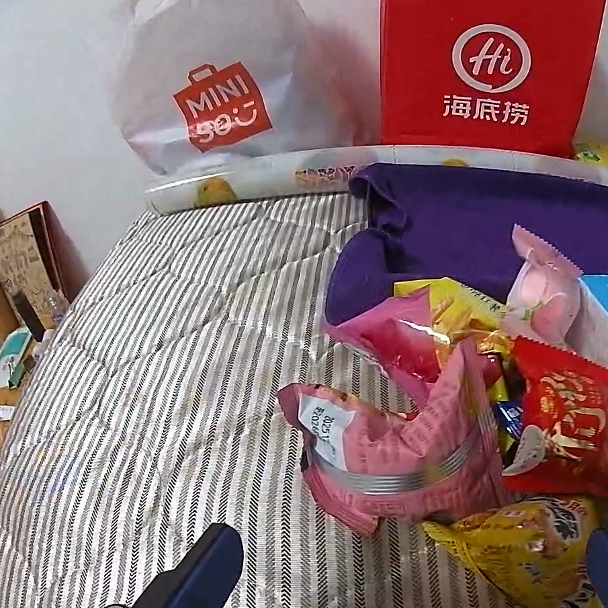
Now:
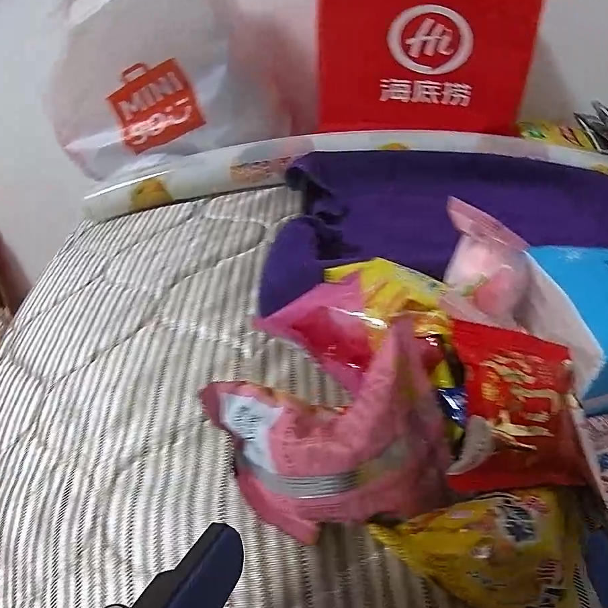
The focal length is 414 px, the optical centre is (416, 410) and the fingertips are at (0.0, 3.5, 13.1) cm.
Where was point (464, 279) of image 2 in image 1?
[523, 304]
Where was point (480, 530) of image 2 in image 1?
[534, 527]
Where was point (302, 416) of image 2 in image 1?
[373, 420]
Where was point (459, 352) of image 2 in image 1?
[520, 368]
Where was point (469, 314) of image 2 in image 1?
[528, 335]
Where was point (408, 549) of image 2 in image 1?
[461, 545]
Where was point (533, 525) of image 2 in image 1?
[576, 525]
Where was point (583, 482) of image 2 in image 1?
out of view
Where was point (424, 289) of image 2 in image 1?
[487, 310]
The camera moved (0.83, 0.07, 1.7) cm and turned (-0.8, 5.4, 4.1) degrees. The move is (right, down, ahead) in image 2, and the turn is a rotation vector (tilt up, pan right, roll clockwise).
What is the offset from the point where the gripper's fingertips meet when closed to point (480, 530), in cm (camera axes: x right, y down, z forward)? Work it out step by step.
In image 1: (534, 527)
Lens distortion: too large to triangulate
Depth by eye ≈ 12.2 cm
Right of the camera ≈ 2.0 cm
Down from the camera ≈ 3.7 cm
Offset = (right, down, depth) - fingertips = (2.0, 3.7, 12.2) - (0.0, 3.5, 13.1) = (2.0, 0.2, -0.9) cm
If I closed now, would that point be between the fingertips? yes
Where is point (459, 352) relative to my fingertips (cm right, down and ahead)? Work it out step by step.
In image 1: (520, 368)
Lens distortion: too large to triangulate
Depth by eye ≈ 15.6 cm
Right of the camera = (x - centre x) · depth / focal length = (459 - 416) · 15.6 / 414 = 1.6 cm
Down from the camera = (y - centre y) · depth / focal length = (352 - 410) · 15.6 / 414 = -2.2 cm
Offset = (right, down, depth) - fingertips = (1.6, -2.2, 15.6) - (0.0, 3.5, 13.1) = (1.6, -5.7, 2.5) cm
If I closed now, would that point be between the fingertips? no
